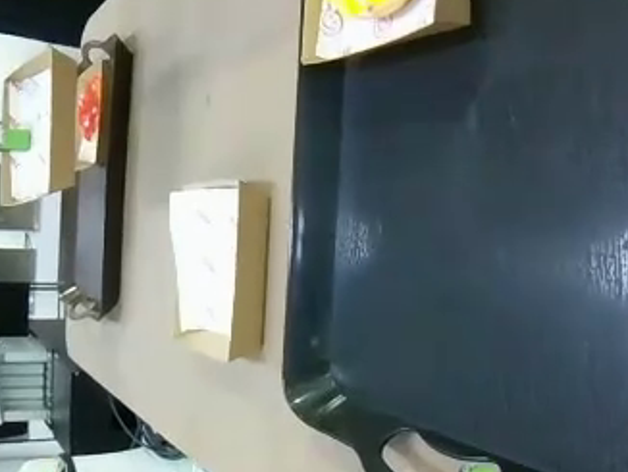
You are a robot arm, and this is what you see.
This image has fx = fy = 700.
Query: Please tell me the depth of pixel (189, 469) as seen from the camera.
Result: approximately 100.2 centimetres
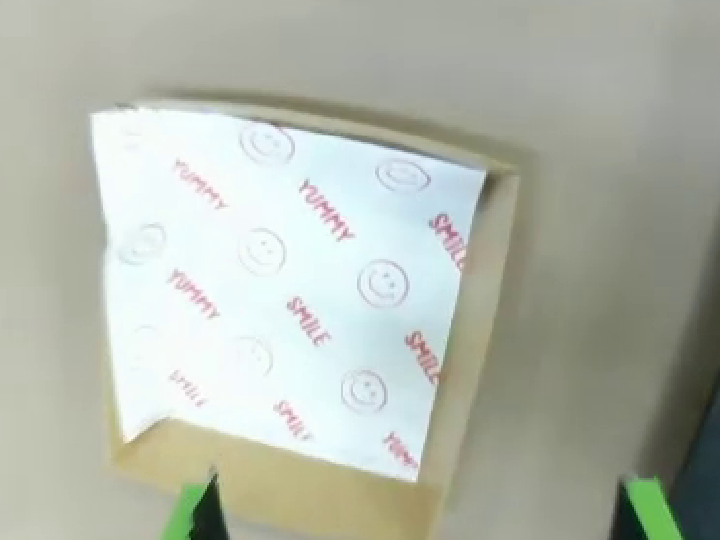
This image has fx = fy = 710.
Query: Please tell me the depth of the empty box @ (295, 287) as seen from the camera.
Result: approximately 25.3 centimetres
